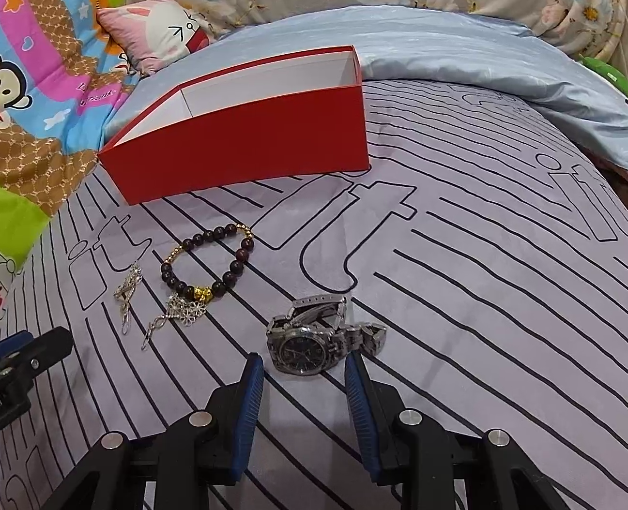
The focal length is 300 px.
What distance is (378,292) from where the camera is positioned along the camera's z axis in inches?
5.73

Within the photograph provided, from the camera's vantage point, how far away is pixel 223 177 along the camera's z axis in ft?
0.742

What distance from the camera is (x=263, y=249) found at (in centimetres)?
17.8

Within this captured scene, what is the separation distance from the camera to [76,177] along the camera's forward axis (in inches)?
15.07

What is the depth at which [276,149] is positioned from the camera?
0.671 ft

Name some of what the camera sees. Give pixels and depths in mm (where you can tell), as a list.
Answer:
- light blue quilt [471,55]
- pink pillow [157,31]
- silver watch [316,336]: 121 mm
- dark bead bracelet [210,263]

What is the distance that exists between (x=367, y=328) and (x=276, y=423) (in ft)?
0.187

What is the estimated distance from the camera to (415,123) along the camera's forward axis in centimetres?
25.2

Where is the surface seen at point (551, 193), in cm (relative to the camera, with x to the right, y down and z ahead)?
(17.6, -5.2, 16.9)

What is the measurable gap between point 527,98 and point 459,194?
1.050ft

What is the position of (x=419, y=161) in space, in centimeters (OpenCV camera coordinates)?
(7.9, -7.2, 21.0)

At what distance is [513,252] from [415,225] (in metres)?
0.061

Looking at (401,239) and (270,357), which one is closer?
(270,357)

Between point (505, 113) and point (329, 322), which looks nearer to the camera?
point (329, 322)

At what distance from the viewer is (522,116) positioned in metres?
0.260

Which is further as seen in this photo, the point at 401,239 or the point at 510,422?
the point at 401,239

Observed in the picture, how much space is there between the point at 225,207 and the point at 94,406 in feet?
0.534

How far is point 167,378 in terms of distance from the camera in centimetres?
13.3
